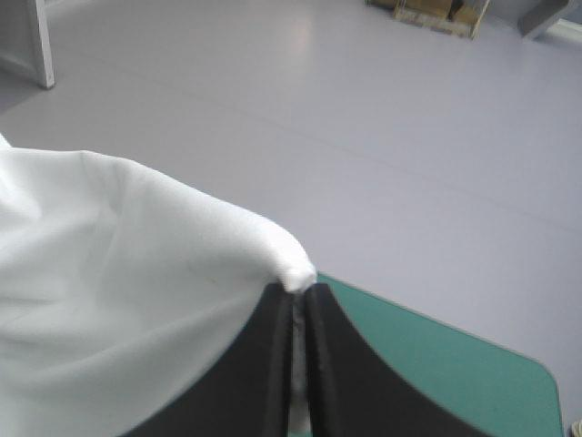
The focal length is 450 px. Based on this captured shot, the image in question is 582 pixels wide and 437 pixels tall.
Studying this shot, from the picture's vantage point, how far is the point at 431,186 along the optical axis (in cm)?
245.0

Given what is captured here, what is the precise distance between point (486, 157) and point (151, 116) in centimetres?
200.8

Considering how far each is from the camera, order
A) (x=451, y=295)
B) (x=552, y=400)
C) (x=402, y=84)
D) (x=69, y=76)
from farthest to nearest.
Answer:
(x=402, y=84) > (x=69, y=76) > (x=451, y=295) > (x=552, y=400)

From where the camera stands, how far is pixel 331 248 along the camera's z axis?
1.926 m

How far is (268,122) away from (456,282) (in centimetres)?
134.2

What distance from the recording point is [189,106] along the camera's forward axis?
2.566 metres

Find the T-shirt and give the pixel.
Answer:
(136, 273)

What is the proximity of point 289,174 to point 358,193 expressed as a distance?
363 millimetres

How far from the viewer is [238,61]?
10.237 feet

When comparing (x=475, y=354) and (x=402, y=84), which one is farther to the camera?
(x=402, y=84)

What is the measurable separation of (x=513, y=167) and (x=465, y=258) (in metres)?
1.028

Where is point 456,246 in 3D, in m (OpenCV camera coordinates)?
(0.775, 0.229, 2.110)

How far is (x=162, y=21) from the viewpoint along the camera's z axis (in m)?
3.333

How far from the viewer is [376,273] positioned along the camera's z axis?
186.8cm

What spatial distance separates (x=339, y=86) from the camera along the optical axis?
10.328 ft

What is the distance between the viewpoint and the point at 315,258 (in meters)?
1.864

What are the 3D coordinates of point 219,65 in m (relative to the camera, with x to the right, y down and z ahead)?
(-0.473, -0.884, 3.017)

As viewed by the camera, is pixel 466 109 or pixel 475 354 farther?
pixel 466 109
